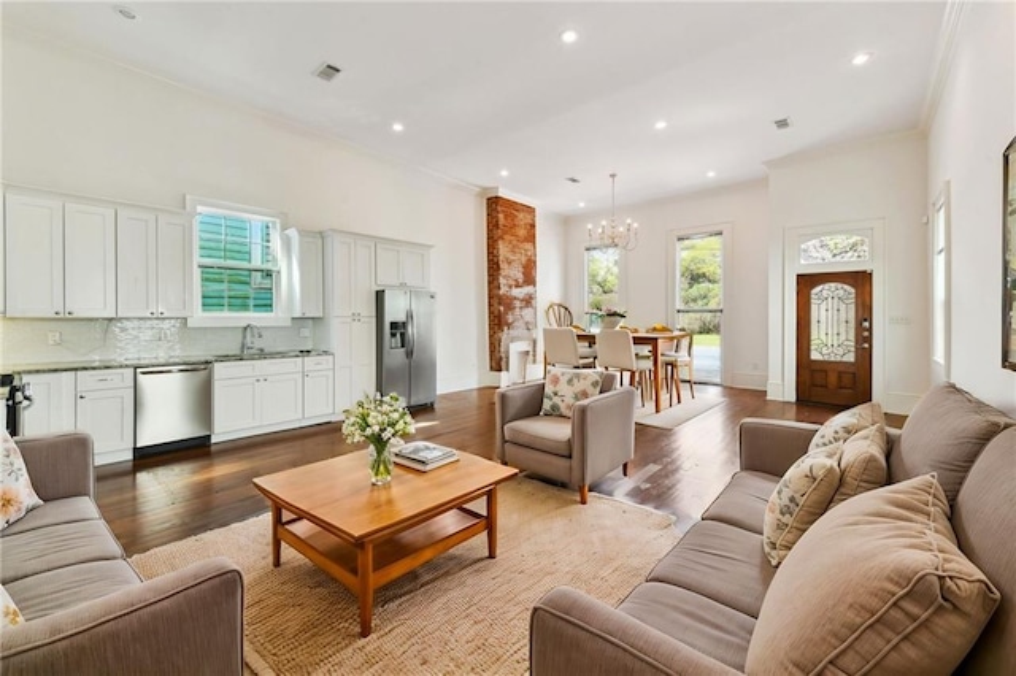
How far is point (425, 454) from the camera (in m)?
2.40
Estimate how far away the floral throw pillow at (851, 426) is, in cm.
175.4
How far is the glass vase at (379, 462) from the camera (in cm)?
213.3
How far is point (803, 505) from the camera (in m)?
1.33
